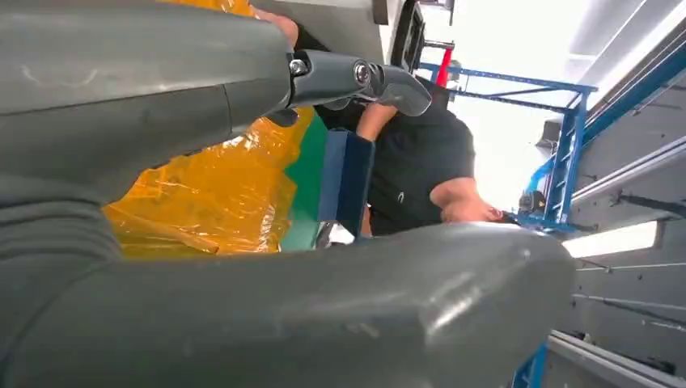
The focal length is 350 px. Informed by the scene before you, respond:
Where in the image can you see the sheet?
[218, 195]

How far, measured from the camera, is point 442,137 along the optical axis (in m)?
1.038

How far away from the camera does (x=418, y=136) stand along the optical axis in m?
1.048

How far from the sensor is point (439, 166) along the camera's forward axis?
40.35 inches

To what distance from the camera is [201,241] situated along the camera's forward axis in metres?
0.432

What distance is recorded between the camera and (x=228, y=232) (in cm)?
50.0

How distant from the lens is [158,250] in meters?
0.366
